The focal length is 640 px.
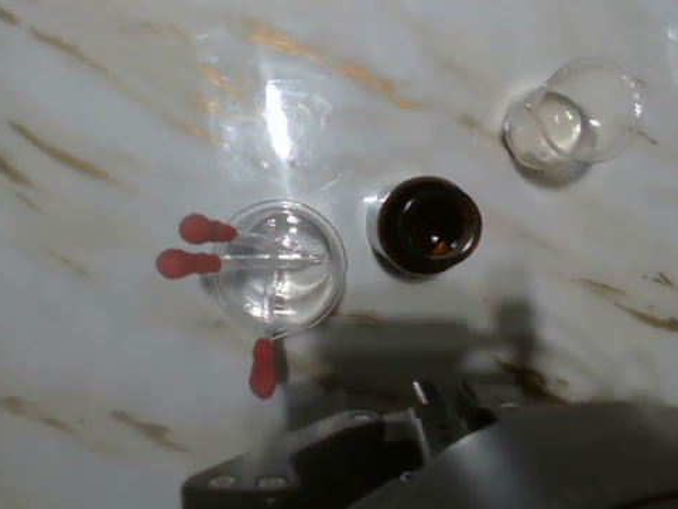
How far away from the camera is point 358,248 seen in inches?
16.71

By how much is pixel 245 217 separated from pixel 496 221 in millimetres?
168

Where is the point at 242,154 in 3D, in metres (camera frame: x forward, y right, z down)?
(0.416, -0.063, -0.065)

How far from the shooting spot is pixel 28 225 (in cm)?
41.0

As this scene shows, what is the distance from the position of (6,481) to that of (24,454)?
21 millimetres

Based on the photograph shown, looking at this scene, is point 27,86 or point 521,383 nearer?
point 27,86

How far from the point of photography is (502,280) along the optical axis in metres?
0.43

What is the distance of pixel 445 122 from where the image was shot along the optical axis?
423 mm

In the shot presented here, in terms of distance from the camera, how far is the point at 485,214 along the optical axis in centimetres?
42.9

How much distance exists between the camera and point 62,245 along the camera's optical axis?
1.350 ft

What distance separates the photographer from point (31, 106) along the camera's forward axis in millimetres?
406

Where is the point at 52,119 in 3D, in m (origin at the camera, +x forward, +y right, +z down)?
(0.407, -0.181, -0.085)

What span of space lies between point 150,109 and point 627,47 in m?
0.32

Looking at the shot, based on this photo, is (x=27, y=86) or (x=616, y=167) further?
(x=616, y=167)

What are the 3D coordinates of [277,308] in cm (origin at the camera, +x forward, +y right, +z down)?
(42.3, -4.1, 3.6)

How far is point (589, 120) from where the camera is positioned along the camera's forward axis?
1.399ft

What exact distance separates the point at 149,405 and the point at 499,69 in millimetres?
319

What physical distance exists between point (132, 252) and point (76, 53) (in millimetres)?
130

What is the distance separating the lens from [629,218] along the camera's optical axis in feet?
1.43

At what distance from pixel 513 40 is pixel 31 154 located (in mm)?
319
